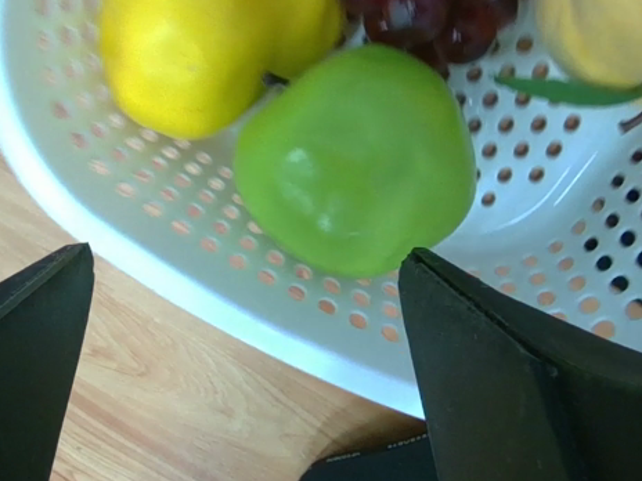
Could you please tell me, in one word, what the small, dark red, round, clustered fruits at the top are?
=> Grapes
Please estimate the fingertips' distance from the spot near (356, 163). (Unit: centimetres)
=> 4.7 centimetres
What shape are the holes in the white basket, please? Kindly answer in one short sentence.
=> The holes in the basket are round.
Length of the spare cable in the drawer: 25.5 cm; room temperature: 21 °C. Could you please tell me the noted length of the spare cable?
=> It is 25.5 cm.
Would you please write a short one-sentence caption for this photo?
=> A gripper reaches toward colourful fruit in a white perforated basket on a wood-grain surface.
